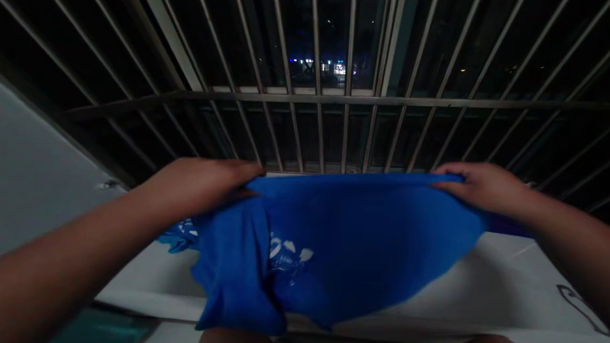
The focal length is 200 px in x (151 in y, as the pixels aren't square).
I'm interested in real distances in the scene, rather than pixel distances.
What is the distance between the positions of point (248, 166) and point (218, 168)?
35 mm

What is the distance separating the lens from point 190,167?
0.847 feet

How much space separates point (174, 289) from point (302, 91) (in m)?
1.047

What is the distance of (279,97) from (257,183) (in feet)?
1.919

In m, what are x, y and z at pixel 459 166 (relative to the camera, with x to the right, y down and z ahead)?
(0.226, -0.011, 0.269)

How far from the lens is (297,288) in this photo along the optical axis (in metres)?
0.400

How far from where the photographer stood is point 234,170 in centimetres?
26.8

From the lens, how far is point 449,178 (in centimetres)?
27.7

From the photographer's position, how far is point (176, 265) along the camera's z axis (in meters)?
0.654

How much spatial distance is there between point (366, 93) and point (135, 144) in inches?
30.27

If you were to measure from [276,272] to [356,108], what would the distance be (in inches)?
28.99

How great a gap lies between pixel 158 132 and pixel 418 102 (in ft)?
2.875

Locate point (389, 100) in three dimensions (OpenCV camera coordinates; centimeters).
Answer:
(29.2, -32.1, 70.0)

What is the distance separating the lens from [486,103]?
621 mm

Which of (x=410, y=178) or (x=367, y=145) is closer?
(x=410, y=178)

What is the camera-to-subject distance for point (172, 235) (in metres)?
0.652

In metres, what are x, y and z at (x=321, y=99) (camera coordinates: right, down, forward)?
(0.061, -0.326, 0.740)

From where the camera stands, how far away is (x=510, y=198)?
0.212 metres

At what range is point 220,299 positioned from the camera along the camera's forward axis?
1.163 feet
